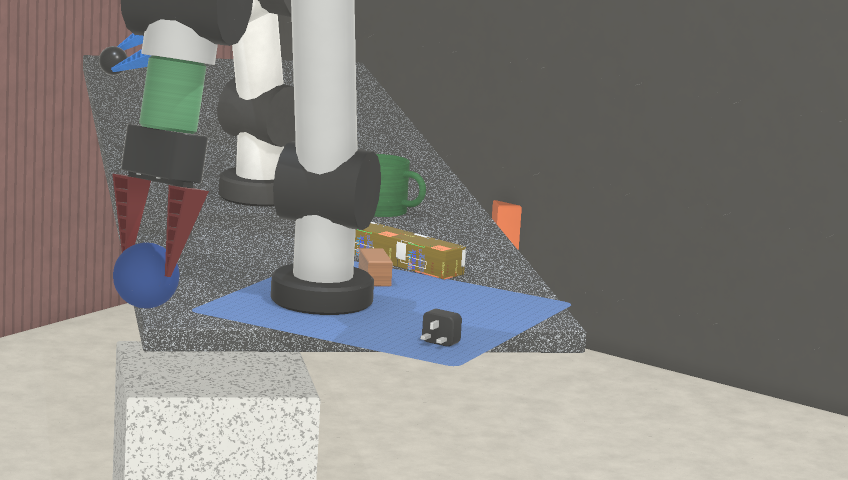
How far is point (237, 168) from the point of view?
351.2 centimetres

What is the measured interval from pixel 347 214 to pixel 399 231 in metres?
0.31

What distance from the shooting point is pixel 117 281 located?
2448 mm

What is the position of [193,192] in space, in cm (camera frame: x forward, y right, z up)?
(241.4, -23.5, 4.8)

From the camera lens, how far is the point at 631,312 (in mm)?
6010

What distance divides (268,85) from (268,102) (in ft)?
0.10

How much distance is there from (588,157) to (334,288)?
3123mm

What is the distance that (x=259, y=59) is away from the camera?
3436 millimetres

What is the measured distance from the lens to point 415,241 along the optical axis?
3175 millimetres

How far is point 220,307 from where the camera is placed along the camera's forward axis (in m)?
2.96

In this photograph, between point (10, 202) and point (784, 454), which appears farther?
point (10, 202)

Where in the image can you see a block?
[376,265]

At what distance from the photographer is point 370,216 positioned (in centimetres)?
297.9

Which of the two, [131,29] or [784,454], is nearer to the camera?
[131,29]

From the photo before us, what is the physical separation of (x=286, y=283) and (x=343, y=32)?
33.0 centimetres

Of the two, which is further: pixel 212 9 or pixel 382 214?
pixel 382 214

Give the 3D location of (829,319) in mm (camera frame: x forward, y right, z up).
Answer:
(5678, 974, -191)

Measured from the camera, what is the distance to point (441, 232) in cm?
339.4
